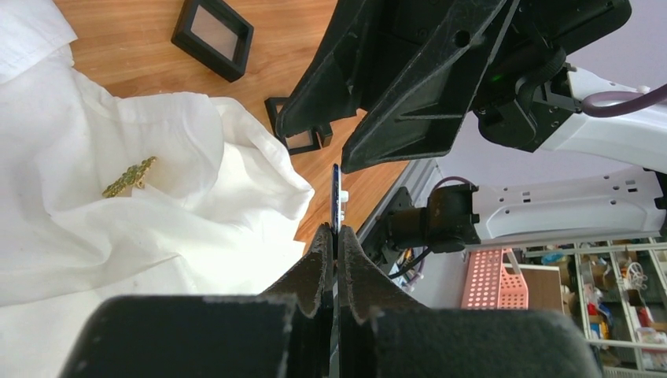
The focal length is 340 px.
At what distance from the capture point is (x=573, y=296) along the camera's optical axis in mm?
4174

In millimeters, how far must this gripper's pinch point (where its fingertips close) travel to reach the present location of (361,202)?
371

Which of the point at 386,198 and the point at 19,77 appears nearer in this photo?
the point at 19,77

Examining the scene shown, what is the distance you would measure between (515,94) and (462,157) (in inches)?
21.61

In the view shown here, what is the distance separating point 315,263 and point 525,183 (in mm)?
765

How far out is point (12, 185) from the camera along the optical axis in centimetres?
18.6

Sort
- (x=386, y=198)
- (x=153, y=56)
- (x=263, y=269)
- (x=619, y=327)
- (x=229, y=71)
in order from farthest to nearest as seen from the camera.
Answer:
(x=619, y=327), (x=386, y=198), (x=229, y=71), (x=153, y=56), (x=263, y=269)

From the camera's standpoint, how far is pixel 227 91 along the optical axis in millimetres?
353

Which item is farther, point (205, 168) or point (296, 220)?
point (296, 220)

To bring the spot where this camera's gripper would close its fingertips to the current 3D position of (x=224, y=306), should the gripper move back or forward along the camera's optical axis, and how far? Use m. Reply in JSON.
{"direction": "back", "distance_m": 0.116}

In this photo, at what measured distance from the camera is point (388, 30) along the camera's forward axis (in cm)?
19.7

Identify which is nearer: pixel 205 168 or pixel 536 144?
pixel 205 168

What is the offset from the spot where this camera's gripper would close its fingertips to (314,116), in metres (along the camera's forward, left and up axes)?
(0.036, 0.012, 0.058)

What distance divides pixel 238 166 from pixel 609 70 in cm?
63.1

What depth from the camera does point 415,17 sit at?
18.6cm

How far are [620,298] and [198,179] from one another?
5.089m

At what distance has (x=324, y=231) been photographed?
13.3cm

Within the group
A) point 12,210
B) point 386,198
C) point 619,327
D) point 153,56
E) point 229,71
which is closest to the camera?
point 12,210

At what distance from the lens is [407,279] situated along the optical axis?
58.4 cm

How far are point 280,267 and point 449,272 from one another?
55.0cm

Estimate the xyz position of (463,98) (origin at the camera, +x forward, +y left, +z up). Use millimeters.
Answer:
(178, -65, 49)

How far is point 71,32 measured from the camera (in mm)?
229

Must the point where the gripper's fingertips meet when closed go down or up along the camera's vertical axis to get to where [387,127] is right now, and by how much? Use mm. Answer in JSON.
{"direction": "up", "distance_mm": 48}

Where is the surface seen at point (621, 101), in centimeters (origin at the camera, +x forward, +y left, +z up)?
(27.7, -23.3, 7.5)

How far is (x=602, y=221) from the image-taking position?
0.390 m

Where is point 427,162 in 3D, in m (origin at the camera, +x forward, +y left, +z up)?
(0.767, -0.198, 0.067)

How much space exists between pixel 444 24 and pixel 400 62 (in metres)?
0.047
